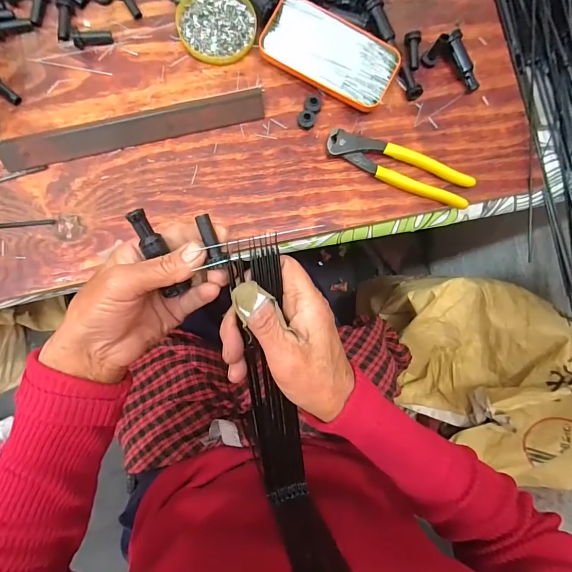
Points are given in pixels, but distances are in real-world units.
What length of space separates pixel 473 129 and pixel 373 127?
0.390 feet

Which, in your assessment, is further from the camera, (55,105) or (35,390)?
(55,105)

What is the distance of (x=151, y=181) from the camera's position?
38.4cm

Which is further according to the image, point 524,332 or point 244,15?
point 524,332

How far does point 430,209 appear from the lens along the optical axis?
0.412 m

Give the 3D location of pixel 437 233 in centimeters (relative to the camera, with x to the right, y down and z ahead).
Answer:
(45.8, -15.8, 111.0)

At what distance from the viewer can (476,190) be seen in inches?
16.40

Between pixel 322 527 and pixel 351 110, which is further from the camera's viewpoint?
pixel 351 110

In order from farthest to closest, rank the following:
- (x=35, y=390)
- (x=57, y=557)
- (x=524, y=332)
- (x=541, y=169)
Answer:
1. (x=524, y=332)
2. (x=541, y=169)
3. (x=57, y=557)
4. (x=35, y=390)

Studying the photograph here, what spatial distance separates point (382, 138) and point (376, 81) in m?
0.059

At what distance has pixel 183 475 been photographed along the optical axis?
438mm

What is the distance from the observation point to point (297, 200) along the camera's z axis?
1.300 ft

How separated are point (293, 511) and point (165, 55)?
46.7 cm

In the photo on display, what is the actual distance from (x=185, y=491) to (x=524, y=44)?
65.2 cm

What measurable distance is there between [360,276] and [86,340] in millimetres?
996

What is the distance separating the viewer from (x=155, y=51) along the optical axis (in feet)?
1.308

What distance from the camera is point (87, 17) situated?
39.5 centimetres

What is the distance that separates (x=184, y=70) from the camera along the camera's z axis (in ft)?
1.313

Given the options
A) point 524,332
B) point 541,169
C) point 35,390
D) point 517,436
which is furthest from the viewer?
point 517,436

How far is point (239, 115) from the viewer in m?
0.395

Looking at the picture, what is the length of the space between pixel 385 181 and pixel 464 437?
50.2cm

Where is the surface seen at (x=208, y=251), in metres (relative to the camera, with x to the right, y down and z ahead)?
(-0.054, -0.024, 0.257)

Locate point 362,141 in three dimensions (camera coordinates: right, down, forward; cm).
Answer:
(8.2, -15.5, 39.5)
